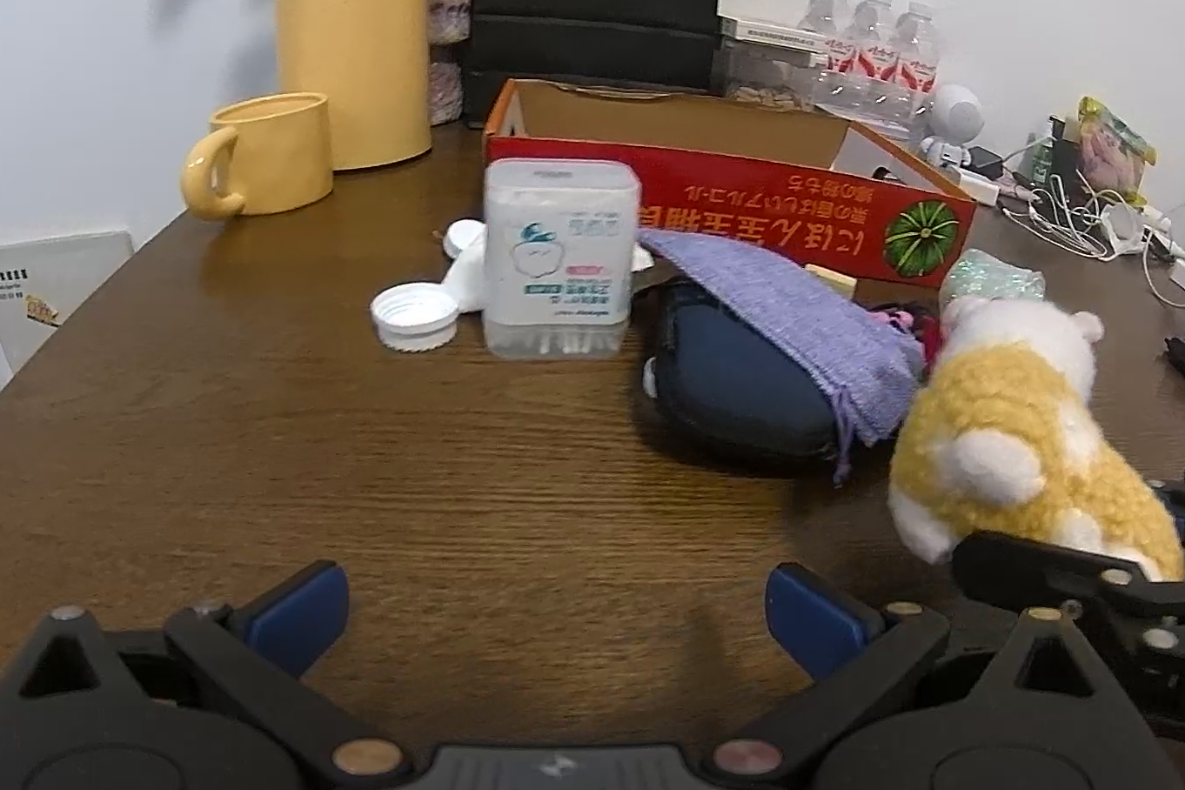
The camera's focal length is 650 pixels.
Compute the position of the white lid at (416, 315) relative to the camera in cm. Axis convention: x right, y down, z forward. [-6.5, -4.5, 28.4]
